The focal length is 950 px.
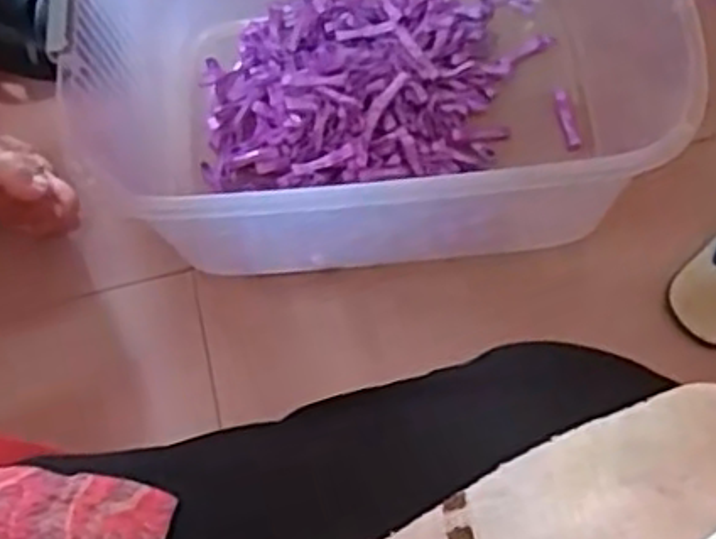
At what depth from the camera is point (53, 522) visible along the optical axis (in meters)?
0.42

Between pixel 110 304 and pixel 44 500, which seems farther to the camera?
pixel 110 304

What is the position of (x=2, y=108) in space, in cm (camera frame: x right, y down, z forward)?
(-39.1, -17.8, 103.5)

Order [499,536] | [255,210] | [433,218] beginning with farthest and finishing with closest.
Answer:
[433,218]
[255,210]
[499,536]

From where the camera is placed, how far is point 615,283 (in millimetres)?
862

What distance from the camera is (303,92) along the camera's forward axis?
89.3 centimetres

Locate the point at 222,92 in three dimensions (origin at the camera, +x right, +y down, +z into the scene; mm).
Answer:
(-135, -177, 928)

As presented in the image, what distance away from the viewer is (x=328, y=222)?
0.86 meters

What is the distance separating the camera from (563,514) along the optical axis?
1.273 ft

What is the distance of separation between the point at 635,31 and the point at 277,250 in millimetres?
417

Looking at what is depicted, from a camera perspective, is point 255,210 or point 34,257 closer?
point 255,210

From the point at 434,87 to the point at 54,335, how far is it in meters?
0.43

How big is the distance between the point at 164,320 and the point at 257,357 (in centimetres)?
9.5

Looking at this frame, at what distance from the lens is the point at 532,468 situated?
40.9cm

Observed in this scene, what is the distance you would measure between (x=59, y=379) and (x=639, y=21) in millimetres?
658

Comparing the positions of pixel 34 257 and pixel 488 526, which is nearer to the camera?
pixel 488 526

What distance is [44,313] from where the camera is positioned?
2.939 feet

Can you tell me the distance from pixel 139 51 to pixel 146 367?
0.31 meters

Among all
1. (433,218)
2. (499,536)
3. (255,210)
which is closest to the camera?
(499,536)

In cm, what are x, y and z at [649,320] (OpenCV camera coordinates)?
(26.3, 4.4, 85.9)

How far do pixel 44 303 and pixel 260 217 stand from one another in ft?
1.11

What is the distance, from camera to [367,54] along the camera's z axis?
90.6cm

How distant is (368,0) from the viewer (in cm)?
93.3
